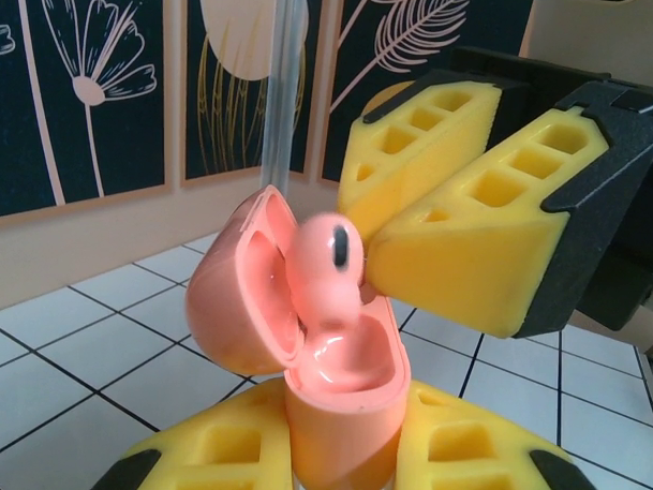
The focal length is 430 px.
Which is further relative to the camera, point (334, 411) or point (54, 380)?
point (54, 380)

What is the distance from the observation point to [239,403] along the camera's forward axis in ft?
0.251

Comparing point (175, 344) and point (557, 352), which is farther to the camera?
point (557, 352)

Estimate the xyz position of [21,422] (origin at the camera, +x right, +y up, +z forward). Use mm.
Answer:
(-257, -150, 355)

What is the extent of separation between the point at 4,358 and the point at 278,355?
48.5 cm

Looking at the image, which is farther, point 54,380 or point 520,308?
point 54,380

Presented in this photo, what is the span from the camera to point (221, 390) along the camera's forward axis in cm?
42.1

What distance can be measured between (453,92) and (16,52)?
50.2cm

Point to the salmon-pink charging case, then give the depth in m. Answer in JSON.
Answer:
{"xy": [343, 414], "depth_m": 0.062}

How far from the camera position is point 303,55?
0.806m

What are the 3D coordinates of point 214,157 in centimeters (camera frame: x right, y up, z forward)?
(-19.5, 15.4, 74.5)

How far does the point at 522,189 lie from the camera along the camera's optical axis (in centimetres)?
9.0

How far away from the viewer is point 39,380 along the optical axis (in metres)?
0.401

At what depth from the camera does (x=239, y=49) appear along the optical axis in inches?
28.43

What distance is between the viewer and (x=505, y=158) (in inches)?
3.85

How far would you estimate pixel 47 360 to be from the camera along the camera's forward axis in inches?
16.89

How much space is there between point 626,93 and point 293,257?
0.095 m

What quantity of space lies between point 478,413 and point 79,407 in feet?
1.345
